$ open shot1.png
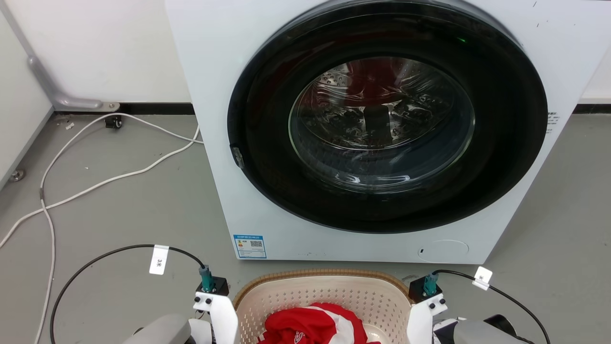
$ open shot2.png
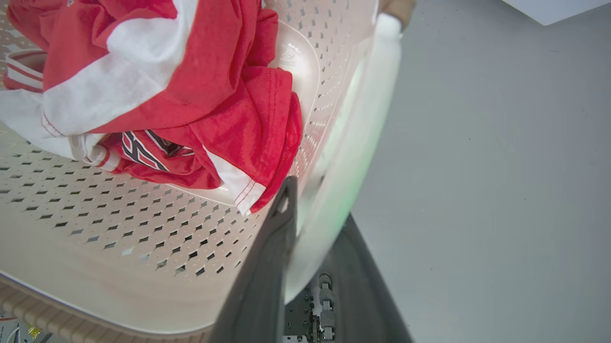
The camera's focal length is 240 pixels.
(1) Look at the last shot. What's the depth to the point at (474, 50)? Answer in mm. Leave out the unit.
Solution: 379
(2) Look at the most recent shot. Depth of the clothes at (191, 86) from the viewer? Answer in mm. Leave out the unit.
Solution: 183
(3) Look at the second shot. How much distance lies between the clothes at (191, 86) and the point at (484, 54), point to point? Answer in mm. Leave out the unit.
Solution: 454
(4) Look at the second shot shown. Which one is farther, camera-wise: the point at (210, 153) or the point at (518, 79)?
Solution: point at (518, 79)
